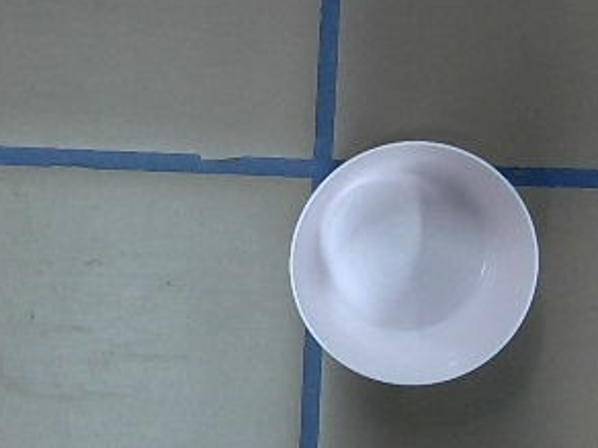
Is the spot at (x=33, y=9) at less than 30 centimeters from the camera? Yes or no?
No.
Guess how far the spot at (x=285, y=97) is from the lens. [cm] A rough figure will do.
49 centimeters.
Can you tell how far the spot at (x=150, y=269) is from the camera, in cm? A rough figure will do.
50 centimeters.
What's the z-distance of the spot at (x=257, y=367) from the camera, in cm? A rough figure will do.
51 centimeters.
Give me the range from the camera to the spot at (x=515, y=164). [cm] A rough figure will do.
49 centimeters.
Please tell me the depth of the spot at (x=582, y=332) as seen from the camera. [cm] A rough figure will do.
50 centimeters.
